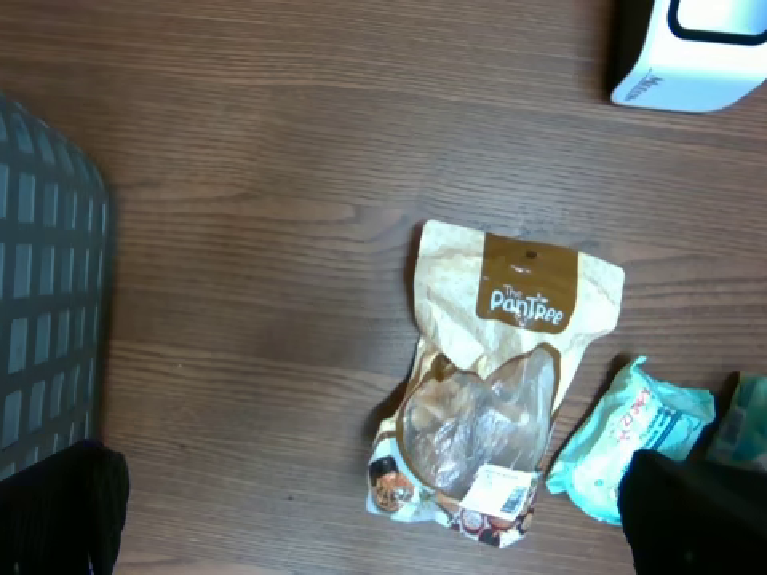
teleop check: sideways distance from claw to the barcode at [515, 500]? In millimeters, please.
Right by 108 mm
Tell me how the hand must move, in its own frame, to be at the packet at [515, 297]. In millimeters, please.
Right by 100 mm, down by 87 mm, forward by 240 mm
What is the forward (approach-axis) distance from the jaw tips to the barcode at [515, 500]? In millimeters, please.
197 mm
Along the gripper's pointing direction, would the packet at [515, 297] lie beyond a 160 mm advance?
Yes
